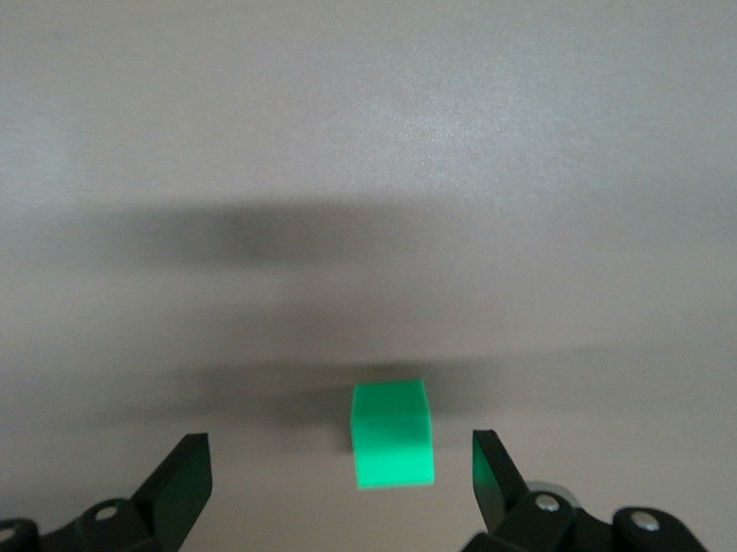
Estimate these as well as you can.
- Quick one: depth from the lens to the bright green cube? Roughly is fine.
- Around 8 in.
